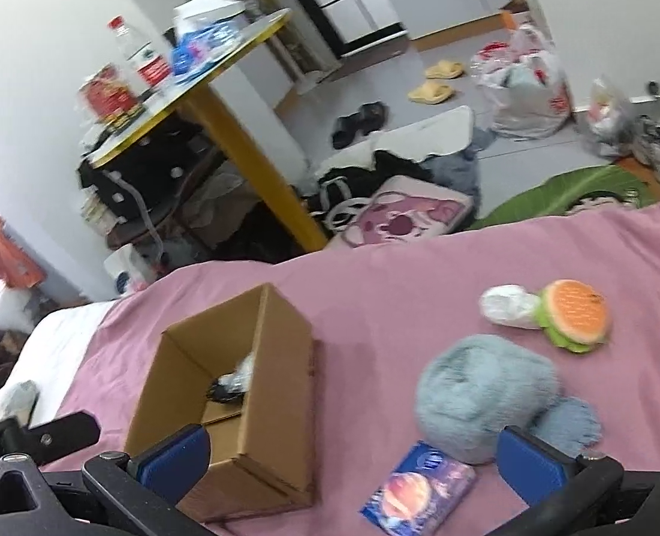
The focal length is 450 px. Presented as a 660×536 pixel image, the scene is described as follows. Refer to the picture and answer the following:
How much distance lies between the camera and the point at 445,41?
2196mm

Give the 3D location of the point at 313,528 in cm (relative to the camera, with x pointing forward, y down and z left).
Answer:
(30.9, 20.4, 1.5)

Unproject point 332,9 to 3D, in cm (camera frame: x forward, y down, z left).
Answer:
(273.4, -180.7, 0.5)

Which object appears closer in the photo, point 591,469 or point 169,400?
point 591,469

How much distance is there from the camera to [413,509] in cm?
26.2

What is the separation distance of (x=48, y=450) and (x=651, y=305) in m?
0.394

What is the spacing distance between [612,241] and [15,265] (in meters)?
2.355

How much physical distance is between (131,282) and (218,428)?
1.033 meters

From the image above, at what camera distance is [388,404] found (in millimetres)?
362

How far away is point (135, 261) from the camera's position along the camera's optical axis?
134.1cm

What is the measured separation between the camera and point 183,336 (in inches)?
18.76

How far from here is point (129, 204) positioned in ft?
4.441

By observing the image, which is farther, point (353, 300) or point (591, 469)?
point (353, 300)

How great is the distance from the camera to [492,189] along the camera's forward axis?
3.949ft

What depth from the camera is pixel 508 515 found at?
0.241 meters

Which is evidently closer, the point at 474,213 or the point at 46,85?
the point at 474,213

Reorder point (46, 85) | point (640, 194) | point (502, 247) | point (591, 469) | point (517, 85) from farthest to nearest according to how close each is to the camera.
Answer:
point (46, 85)
point (517, 85)
point (640, 194)
point (502, 247)
point (591, 469)

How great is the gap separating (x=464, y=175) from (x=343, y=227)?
402 millimetres

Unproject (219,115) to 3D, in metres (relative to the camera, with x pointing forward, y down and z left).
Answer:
(0.986, -0.361, 0.260)

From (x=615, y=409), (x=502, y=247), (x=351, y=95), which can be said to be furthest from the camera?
(x=351, y=95)

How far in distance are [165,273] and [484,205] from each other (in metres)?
1.045

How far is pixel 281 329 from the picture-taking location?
40.7 cm

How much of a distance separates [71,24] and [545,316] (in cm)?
171.2
